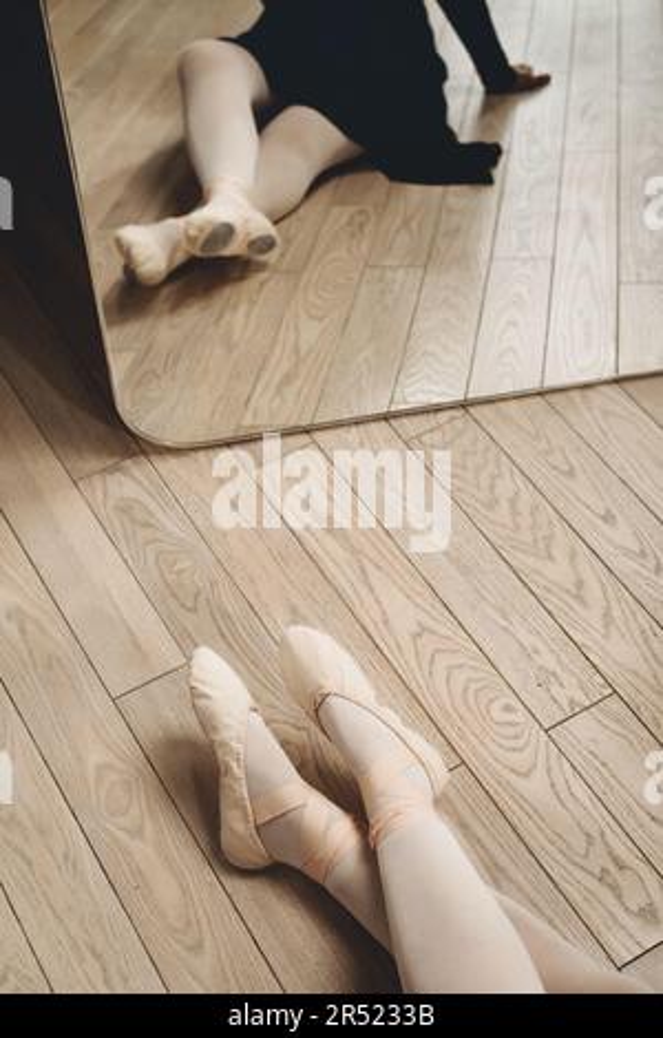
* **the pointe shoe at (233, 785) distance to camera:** 1.4 meters
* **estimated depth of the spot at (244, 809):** 1.4 meters
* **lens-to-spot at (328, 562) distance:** 1.6 meters
